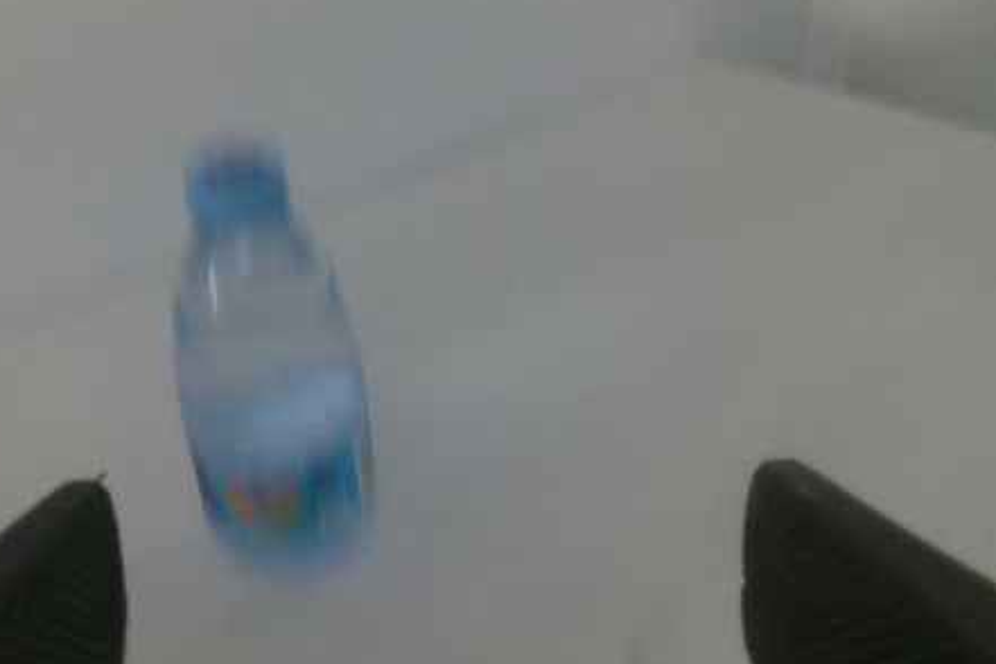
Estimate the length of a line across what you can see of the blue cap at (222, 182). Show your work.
True span ≈ 3.0 cm
Edges: (185, 188), (283, 173)
Span in the image = √((283 - 185)² + (188 - 173)²) = 99 px
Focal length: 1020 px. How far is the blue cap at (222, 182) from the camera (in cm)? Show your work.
Distance from the camera = focal length · true span / span in the image = 1020 · 3.0 / 99 = 30.9 cm
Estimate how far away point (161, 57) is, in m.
0.540
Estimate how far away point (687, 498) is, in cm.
40.3
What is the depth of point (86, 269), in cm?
56.8
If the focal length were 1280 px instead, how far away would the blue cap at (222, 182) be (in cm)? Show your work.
Distance from the camera = focal length · true span / span in the image = 1280 · 3.0 / 99 = 38.8 cm
